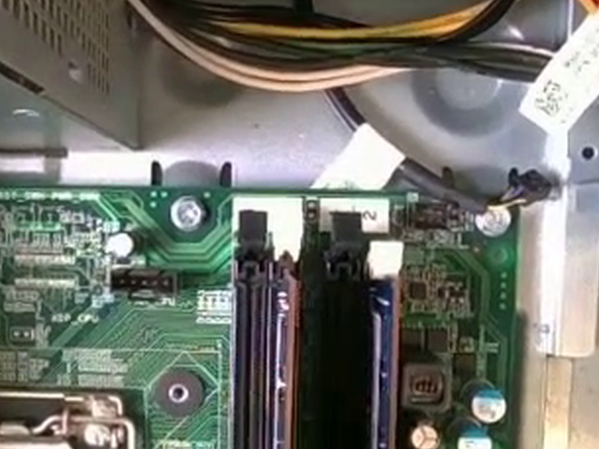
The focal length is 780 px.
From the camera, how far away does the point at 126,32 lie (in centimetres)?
17.6

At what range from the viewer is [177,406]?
18.6 cm

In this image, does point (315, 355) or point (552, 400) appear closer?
point (315, 355)

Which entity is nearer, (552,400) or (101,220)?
(101,220)

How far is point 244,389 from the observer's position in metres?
0.162

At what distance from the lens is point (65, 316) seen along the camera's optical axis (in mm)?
184

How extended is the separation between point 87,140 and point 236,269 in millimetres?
42

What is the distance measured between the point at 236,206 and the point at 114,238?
1.22 inches

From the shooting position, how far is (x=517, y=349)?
201 millimetres

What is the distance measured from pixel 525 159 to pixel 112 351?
11.3cm

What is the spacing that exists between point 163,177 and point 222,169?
0.049 ft

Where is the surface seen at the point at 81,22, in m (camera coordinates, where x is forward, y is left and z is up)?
(0.128, 0.036, 0.034)

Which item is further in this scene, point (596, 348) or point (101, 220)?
point (596, 348)

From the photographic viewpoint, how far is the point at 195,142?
19.5 centimetres

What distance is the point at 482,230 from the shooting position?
19.1 centimetres

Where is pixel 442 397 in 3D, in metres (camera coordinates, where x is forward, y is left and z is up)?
(0.184, -0.033, -0.041)

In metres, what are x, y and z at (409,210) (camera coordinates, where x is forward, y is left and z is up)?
(0.189, -0.026, 0.003)

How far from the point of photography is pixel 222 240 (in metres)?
0.187

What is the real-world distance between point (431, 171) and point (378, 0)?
4.5 centimetres

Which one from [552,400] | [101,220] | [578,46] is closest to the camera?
[578,46]

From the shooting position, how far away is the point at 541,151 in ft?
0.656

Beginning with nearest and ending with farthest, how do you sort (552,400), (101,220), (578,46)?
(578,46) → (101,220) → (552,400)

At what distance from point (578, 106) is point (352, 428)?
8.2 cm
